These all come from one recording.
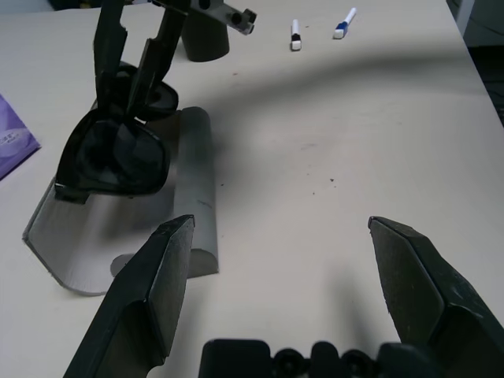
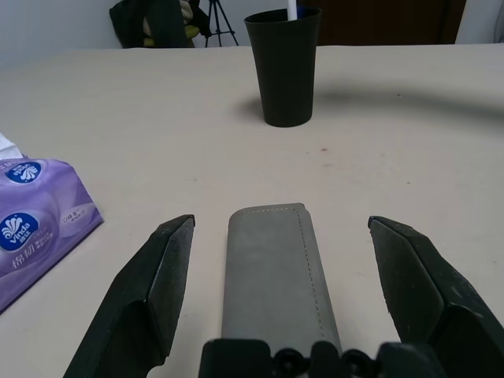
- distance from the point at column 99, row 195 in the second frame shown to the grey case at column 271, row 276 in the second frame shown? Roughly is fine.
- 8 inches
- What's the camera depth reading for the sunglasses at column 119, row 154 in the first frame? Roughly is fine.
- 7 inches
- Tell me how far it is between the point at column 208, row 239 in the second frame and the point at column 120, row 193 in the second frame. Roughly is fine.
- 5 inches
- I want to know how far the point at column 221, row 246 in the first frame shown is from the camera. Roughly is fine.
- 7 inches
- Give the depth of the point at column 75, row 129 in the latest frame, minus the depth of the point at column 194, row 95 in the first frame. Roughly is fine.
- 4 inches
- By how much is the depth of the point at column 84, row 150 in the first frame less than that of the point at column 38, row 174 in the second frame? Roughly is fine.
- 2 inches
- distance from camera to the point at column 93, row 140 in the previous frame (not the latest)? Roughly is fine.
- 6 inches
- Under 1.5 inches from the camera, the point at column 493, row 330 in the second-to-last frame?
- no
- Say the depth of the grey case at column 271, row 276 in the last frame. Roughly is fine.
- 7 inches
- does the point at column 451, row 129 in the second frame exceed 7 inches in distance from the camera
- yes
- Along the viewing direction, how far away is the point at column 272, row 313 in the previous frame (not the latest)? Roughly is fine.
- 6 inches
